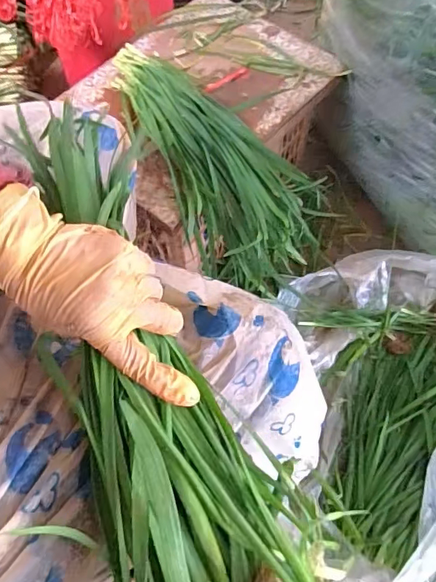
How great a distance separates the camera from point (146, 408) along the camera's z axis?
0.294 metres

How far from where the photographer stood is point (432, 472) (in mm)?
666

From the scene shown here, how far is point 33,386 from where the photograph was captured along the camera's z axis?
34.1 centimetres

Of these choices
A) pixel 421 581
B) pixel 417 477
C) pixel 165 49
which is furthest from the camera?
pixel 165 49

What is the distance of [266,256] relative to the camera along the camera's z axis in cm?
63.2

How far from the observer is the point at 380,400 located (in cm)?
75.7

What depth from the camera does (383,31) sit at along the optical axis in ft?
1.860

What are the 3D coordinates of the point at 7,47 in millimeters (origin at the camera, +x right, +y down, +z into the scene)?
(-409, -472, 890)

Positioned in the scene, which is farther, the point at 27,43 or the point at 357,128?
the point at 27,43

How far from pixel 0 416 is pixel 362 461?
1.820 feet

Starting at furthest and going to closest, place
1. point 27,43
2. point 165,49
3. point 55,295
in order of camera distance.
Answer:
1. point 27,43
2. point 165,49
3. point 55,295

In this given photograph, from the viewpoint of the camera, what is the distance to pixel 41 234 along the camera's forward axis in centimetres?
30.5

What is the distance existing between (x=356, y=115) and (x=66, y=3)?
486mm

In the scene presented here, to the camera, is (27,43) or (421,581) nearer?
(421,581)

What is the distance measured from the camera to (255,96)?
72.2 cm

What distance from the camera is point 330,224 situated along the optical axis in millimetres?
922

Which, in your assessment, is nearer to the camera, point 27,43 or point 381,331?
point 381,331

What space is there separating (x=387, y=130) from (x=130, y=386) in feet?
2.027

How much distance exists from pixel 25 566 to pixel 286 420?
23.3cm

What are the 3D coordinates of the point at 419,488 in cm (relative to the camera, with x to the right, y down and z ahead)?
(29.2, 28.6, 66.6)

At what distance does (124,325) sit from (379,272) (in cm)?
54.7

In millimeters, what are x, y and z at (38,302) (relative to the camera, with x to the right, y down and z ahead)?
(-118, 7, 301)

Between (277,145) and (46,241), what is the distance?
50.0 centimetres
